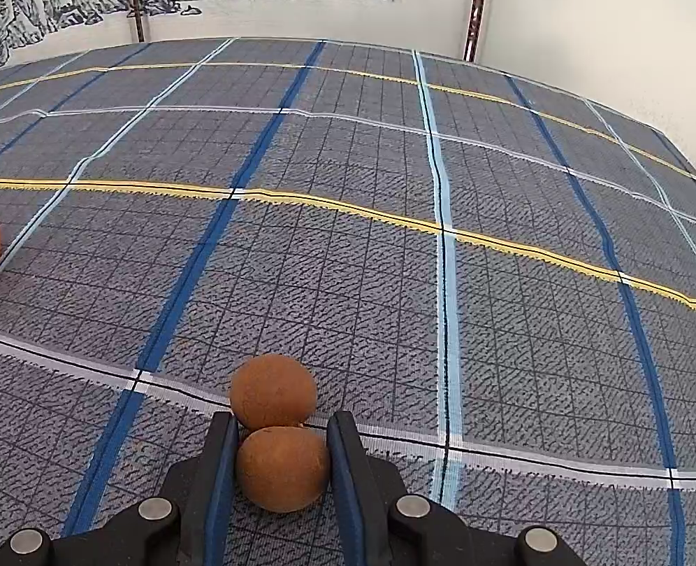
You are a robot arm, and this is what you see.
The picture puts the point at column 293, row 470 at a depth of 97 millimetres.
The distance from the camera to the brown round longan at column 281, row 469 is 97 millimetres.
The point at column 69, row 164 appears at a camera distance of 223 millimetres.
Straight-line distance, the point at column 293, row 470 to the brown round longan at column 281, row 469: 3 millimetres.
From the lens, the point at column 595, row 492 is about 118 millimetres away.
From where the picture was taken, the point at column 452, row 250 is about 193 millimetres away.
